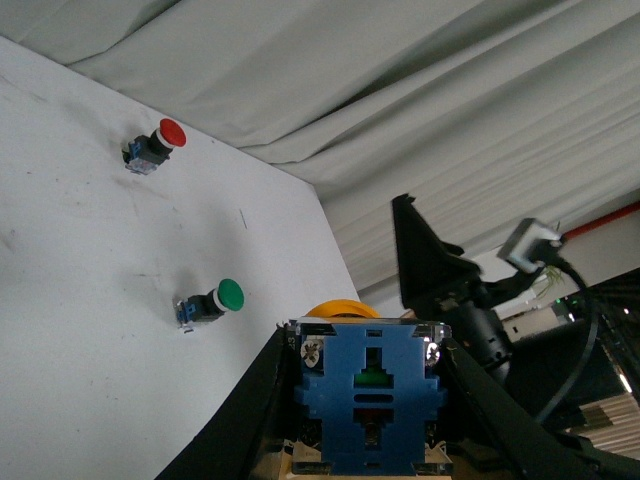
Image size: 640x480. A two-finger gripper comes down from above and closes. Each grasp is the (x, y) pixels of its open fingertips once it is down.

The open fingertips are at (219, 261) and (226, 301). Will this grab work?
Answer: No

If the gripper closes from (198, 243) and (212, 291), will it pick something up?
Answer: No

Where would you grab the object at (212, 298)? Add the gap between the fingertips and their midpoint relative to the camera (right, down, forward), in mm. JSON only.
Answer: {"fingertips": [[201, 280], [224, 327]], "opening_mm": 59, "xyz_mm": [-120, 65, 447]}

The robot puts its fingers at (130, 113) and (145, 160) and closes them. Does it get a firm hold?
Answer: No

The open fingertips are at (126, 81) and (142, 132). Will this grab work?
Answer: No

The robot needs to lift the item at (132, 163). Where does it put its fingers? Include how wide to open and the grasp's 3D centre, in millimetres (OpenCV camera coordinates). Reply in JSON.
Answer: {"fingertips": [[141, 124], [173, 163]], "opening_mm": 57, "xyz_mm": [-197, -124, 484]}

